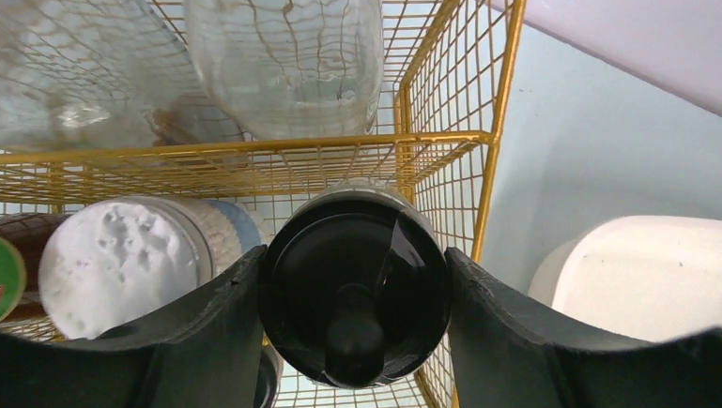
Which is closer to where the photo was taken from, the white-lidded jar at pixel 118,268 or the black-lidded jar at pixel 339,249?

That would be the black-lidded jar.

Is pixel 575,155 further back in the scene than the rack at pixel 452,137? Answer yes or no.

yes

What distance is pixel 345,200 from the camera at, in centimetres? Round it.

That's 12 cm.

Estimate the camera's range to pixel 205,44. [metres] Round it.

Around 0.11 m.

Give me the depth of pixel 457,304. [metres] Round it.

0.12 m, roughly.

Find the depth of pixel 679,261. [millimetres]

It's roughly 349 mm from the lens.

